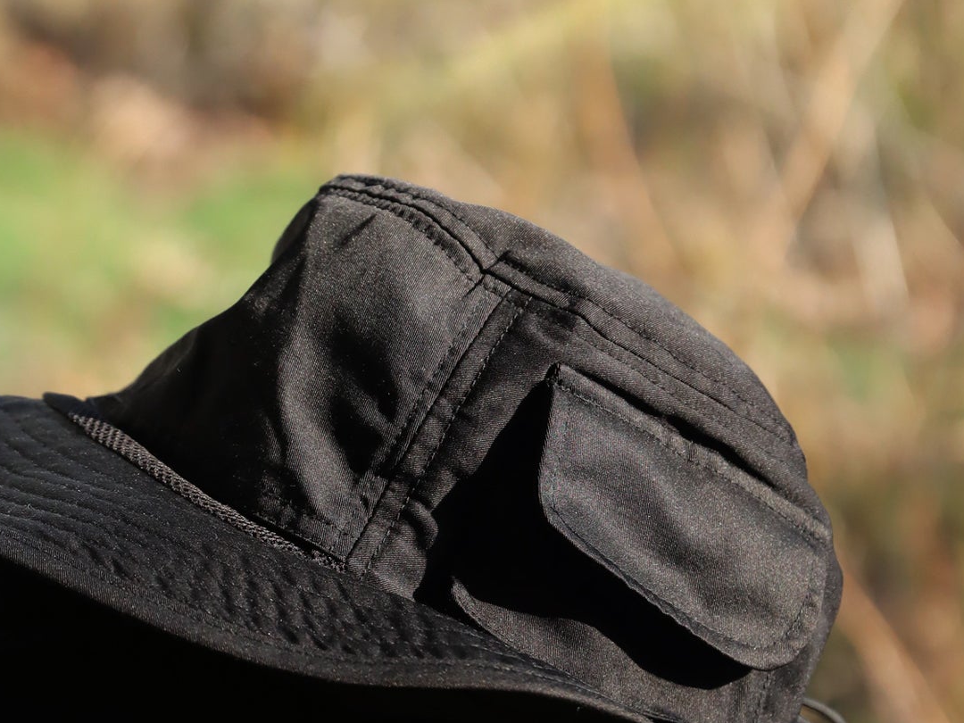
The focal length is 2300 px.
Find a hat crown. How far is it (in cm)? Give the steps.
Pixel: (514, 449)
Edge pixels: (235, 306), (830, 622)
Apparent size = sqrt((830 - 235)^2 + (622 - 306)^2) = 674 px
True size ≈ 17.3 cm
Depth = focal length * true size / apparent size = 2300 * 17.3 / 674 = 59.0 cm
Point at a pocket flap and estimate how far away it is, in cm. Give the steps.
Pixel: (683, 527)
Edge pixels: (550, 418), (812, 628)
Apparent size = sqrt((812 - 550)^2 + (628 - 418)^2) = 336 px
True size ≈ 8.6 cm
Depth = focal length * true size / apparent size = 2300 * 8.6 / 336 = 58.9 cm
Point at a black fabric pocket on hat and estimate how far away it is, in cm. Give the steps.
Pixel: (644, 565)
Edge pixels: (492, 453), (805, 679)
Apparent size = sqrt((805 - 492)^2 + (679 - 453)^2) = 386 px
True size ≈ 9.8 cm
Depth = focal length * true size / apparent size = 2300 * 9.8 / 386 = 58.4 cm
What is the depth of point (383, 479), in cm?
58.6
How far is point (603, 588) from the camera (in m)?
0.580
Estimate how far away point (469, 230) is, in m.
0.605
